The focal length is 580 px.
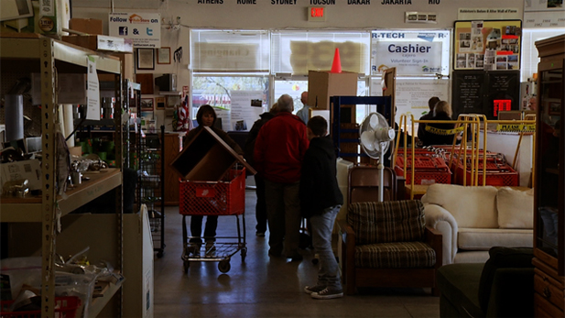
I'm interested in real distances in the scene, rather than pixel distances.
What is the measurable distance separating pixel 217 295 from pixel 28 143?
9.33ft

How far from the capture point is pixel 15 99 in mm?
2658

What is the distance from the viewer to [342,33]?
38.6ft

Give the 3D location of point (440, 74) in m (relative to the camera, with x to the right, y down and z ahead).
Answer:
(3.25, -1.74, 11.90)

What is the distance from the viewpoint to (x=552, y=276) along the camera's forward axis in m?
2.62

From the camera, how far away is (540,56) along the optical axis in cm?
271

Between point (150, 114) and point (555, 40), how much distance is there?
9.73 meters

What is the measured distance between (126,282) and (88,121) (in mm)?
2405

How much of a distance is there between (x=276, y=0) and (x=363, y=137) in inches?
270

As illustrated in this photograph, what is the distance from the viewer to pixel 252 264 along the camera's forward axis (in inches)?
241

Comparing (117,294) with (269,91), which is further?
(269,91)

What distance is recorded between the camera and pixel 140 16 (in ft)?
36.6

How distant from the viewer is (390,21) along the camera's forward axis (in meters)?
11.7

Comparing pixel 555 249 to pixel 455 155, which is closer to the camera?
pixel 555 249

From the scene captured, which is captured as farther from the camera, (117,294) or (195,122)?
(195,122)

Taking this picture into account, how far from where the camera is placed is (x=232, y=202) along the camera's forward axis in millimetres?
5441

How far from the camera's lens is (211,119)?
20.8ft

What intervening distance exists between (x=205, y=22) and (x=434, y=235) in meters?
8.02

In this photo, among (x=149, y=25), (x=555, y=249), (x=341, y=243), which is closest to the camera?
(x=555, y=249)

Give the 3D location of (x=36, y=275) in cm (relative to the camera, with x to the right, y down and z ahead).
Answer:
(-97, 46, 228)

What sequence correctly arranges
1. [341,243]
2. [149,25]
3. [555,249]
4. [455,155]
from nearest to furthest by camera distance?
[555,249], [341,243], [455,155], [149,25]

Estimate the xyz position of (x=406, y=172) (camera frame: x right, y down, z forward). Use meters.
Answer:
(1.45, 0.16, 6.77)

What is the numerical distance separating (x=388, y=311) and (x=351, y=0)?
27.1ft
